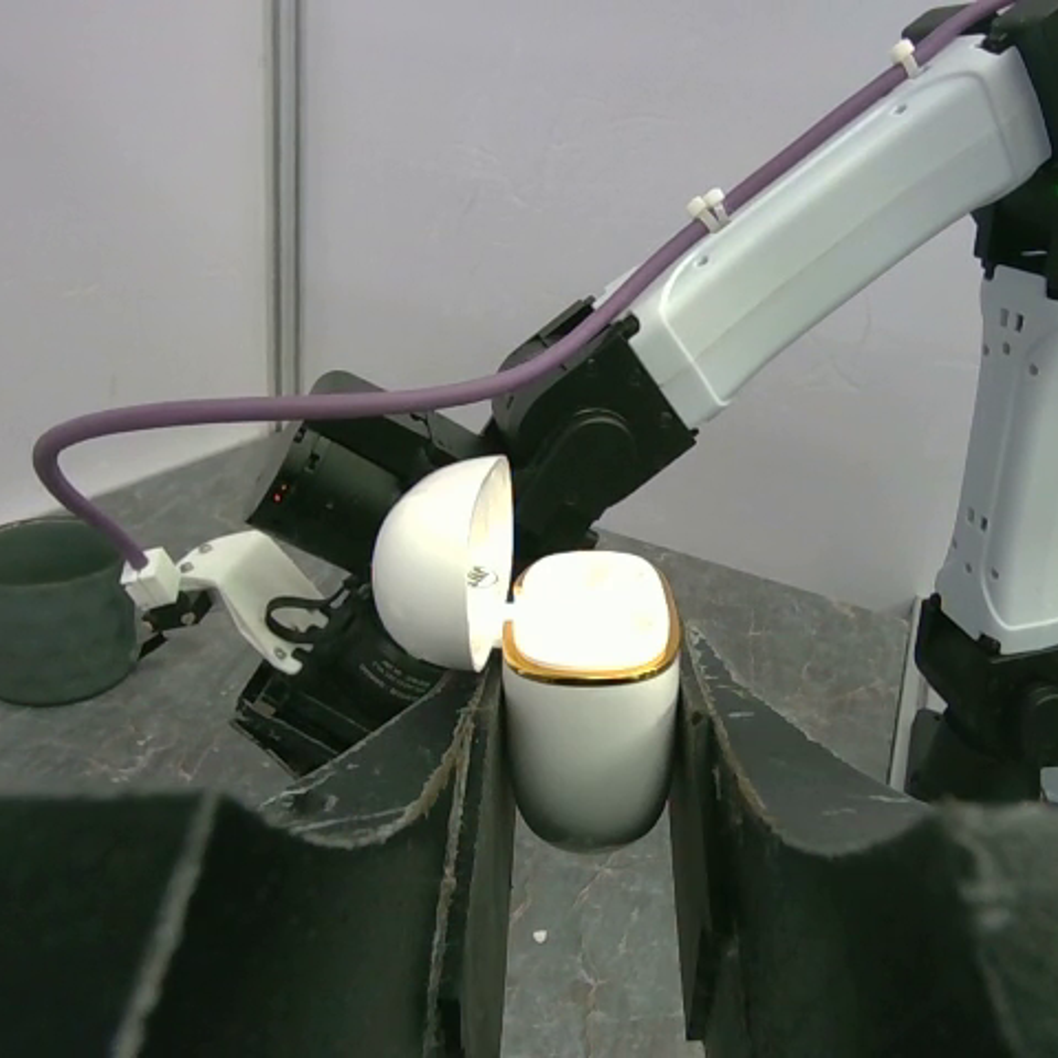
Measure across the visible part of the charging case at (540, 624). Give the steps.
Physical span ≈ 5.4 cm
Opposite edges: (430, 474), (665, 796)
Span in pixels = √((665 - 430)² + (796 - 474)²) = 399 px
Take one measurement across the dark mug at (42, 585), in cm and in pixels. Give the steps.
Physical span ≈ 11.7 cm
Opposite edges: (26, 520), (72, 702)
Span in pixels = √((72 - 26)² + (702 - 520)²) = 188 px
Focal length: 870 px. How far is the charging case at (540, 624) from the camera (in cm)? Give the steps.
Distance from the camera = focal length × physical span / span in pixels = 870 × 5.4 / 399 = 11.8 cm
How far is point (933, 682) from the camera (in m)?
0.505
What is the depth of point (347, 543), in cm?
33.4
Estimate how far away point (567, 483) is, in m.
0.324
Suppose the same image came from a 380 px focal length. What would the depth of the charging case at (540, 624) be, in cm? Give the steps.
Distance from the camera = focal length × physical span / span in pixels = 380 × 5.4 / 399 = 5.1 cm
